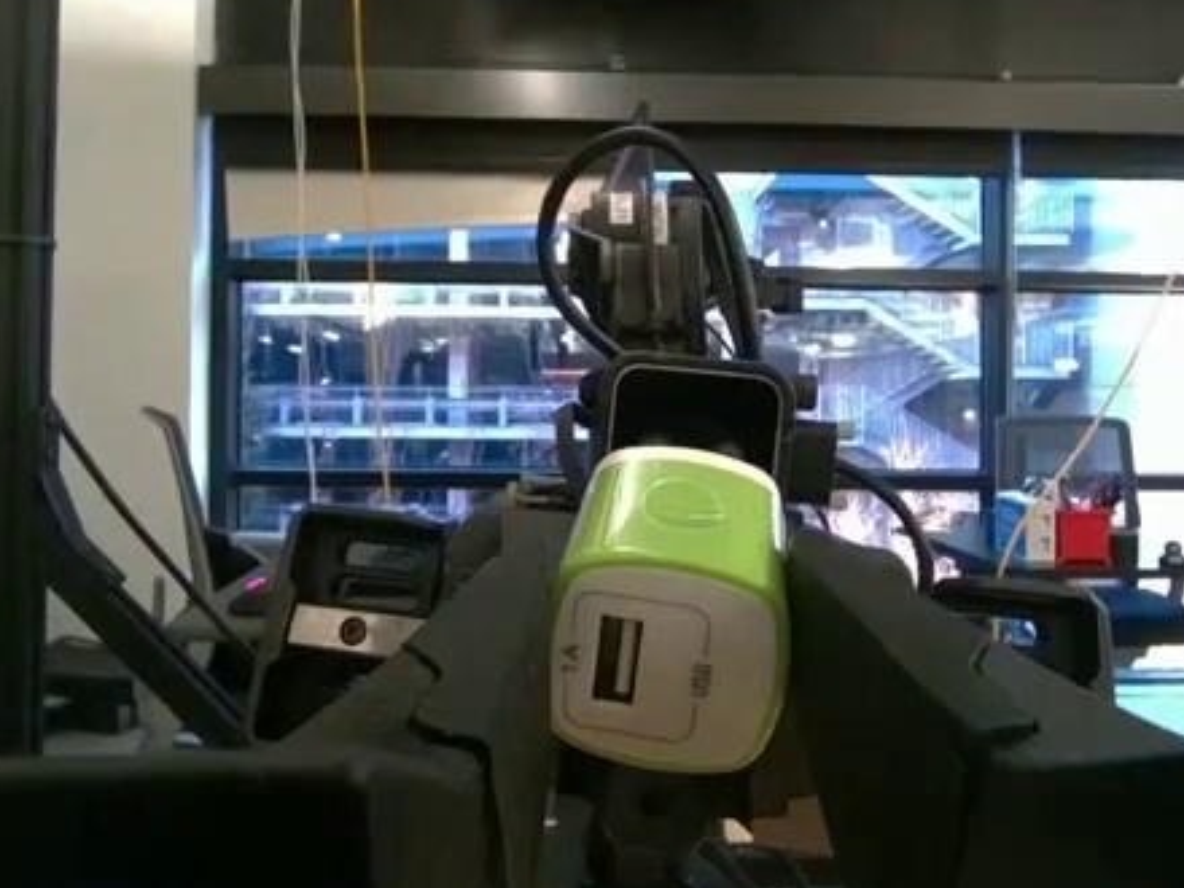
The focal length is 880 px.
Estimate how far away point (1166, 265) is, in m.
3.404
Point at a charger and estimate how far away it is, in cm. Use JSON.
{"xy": [674, 620], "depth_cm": 9.2}
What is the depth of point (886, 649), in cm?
7.4
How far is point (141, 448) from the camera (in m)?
3.042
